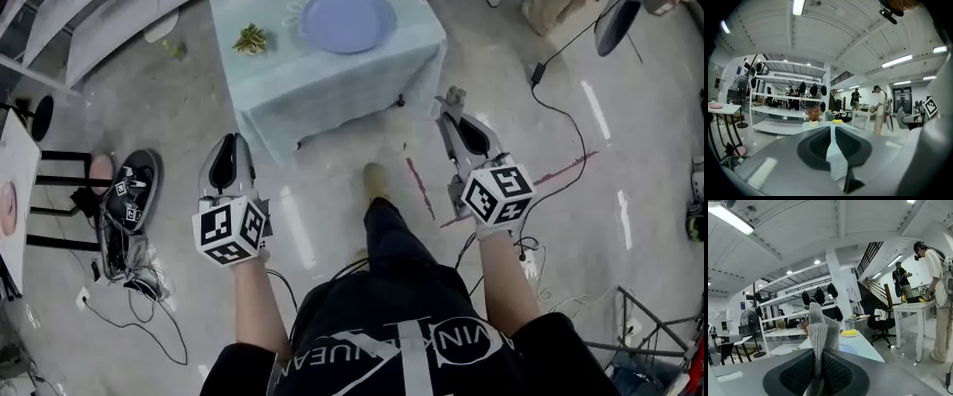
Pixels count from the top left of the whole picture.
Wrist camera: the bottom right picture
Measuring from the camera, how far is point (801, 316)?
295.4cm

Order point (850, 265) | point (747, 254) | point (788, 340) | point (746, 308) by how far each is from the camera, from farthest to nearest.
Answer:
point (850, 265) → point (746, 308) → point (788, 340) → point (747, 254)

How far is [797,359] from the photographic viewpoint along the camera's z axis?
63 mm

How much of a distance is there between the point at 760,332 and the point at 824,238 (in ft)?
19.494

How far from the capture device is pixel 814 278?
225.1cm

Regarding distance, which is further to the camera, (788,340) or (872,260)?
(872,260)

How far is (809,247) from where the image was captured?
7.535ft

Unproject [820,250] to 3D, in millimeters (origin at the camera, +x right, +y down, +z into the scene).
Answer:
(-254, -1419, 2324)

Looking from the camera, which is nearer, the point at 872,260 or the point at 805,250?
the point at 805,250

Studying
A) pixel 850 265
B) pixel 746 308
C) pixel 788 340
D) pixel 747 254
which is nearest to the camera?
pixel 747 254

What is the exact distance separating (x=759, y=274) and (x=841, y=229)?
9.997ft

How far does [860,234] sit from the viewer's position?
222.1 cm

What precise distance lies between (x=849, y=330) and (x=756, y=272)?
360.5cm

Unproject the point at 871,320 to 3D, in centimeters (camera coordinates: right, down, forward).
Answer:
(90.2, 46.7, 173.9)

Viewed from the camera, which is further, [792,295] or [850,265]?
[850,265]

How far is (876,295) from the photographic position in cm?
496.1

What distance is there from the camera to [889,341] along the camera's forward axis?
4.510ft

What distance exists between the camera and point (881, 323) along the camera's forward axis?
1580 millimetres

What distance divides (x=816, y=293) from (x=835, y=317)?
559 mm

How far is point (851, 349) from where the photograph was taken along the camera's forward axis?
49.1 cm

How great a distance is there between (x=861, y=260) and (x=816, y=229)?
15.995ft

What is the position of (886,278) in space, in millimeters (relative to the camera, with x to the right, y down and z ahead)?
(3540, -1264, 4930)

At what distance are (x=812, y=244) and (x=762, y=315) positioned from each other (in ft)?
8.064
